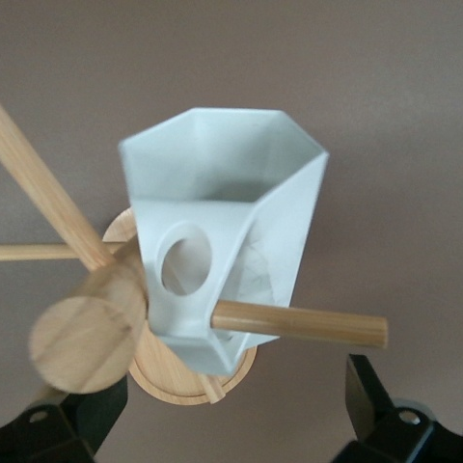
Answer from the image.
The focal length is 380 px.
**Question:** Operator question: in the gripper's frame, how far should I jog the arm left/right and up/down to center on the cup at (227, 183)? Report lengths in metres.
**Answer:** 0.006 metres to the left; 0.086 metres up

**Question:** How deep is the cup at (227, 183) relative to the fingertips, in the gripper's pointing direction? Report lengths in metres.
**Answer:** 0.029 metres

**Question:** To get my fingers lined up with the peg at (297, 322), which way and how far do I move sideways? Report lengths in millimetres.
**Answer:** 22 millimetres to the right

